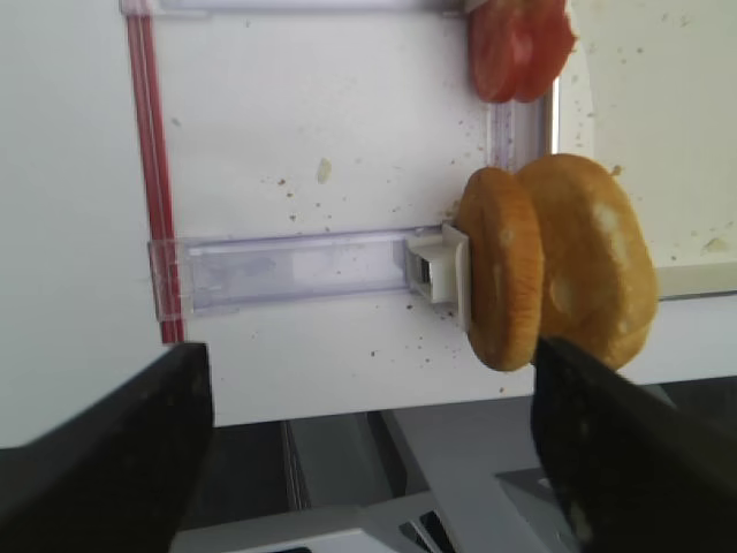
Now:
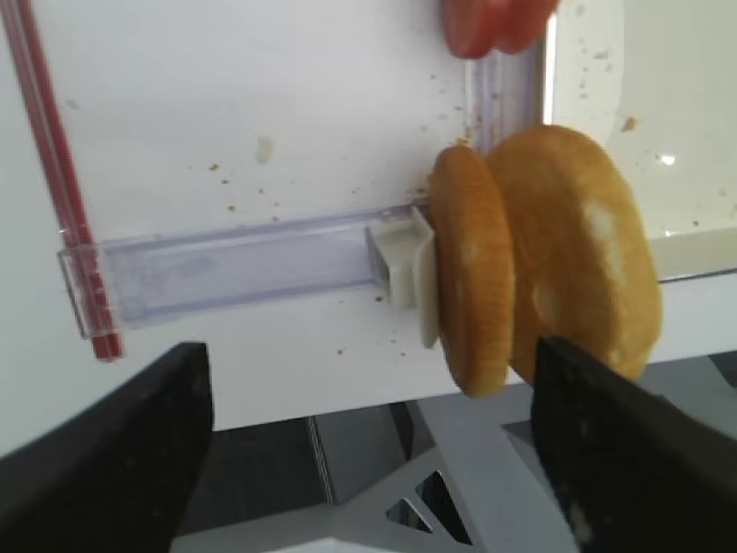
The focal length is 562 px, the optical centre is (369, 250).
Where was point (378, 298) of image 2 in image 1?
[408, 306]
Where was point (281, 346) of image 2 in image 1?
[321, 344]
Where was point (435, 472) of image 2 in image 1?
[432, 511]
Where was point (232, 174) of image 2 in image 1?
[295, 189]
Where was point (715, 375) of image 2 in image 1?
hidden
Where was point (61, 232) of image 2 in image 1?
[150, 226]
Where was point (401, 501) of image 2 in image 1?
[405, 523]
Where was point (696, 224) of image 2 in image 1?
[674, 259]
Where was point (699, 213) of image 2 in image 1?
[676, 250]
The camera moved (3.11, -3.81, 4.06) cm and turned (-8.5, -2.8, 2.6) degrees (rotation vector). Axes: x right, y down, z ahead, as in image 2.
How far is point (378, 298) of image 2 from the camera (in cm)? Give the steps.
Same point in image 1: (408, 306)
Lens distortion: small
With the camera's turn undone = (408, 306) rotated by (8.5, 2.8, -2.6) degrees = (436, 220)
Shift in y = 220 − 298 = -78 px
Pixels from centre = 220 − 250 = -30 px
Depth = (focal length × move down − pixels from centre × move ahead) ÷ shift = (562 × (-3.81) − (-30) × 4.06) ÷ (-78) = (-2141.22 − (-121.8)) ÷ (-78) = -2019.42 ÷ (-78) = 25.9 cm
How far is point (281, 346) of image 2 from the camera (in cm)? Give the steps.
Same point in image 1: (321, 344)
Lens distortion: small
With the camera's turn undone = (321, 344) rotated by (8.5, 2.8, -2.6) degrees = (351, 261)
Shift in y = 261 − 346 = -85 px
Pixels from centre = 261 − 250 = 11 px
Depth = (focal length × move down − pixels from centre × move ahead) ÷ shift = (562 × (-3.81) − 11 × 4.06) ÷ (-85) = (-2141.22 − 44.66) ÷ (-85) = -2185.88 ÷ (-85) = 25.7 cm
